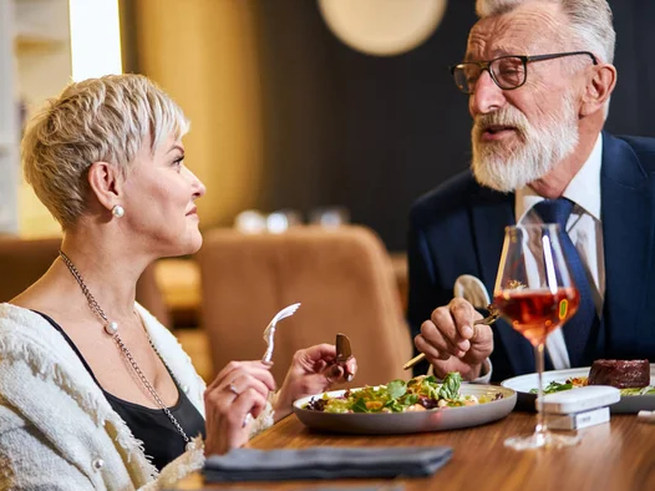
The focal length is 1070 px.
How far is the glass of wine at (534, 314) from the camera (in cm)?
125.7
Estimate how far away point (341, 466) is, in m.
1.083
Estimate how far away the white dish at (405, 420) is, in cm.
133.9
